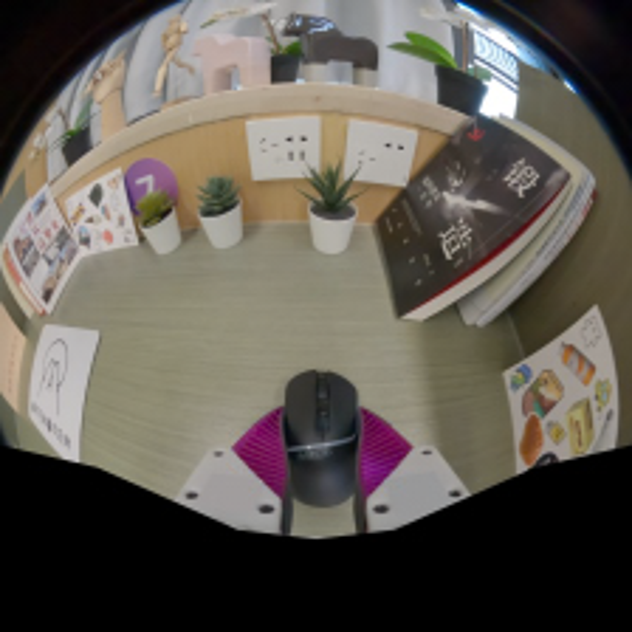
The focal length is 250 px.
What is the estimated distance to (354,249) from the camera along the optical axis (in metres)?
0.314

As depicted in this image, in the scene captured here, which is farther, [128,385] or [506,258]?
[128,385]

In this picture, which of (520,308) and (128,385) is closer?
(128,385)

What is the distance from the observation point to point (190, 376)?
21.1 cm

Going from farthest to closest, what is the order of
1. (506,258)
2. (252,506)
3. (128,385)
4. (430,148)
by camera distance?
1. (430,148)
2. (128,385)
3. (506,258)
4. (252,506)

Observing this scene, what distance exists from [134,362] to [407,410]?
286mm

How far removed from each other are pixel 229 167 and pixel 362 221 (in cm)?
20.4

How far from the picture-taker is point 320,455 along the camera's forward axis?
109 millimetres

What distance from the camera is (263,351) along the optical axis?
0.752ft

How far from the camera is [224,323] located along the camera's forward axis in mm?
246

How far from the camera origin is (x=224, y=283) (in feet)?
0.908

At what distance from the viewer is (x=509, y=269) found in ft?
0.602

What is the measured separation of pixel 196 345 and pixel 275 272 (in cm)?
12.4

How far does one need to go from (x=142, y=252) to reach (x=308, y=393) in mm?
363

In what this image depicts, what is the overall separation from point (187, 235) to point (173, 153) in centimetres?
13.7

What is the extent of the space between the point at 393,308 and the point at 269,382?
150 mm

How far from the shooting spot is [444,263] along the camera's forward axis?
0.675 feet

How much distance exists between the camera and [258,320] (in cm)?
24.9

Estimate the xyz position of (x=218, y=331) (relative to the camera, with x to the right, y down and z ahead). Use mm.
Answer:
(-100, 17, 240)

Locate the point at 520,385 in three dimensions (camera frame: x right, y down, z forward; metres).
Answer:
(0.219, 0.075, 0.186)

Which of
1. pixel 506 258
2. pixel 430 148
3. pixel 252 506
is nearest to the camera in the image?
pixel 252 506

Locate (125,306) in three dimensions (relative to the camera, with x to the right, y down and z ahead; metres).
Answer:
(-0.256, -0.012, 0.257)

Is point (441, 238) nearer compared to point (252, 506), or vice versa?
point (252, 506)
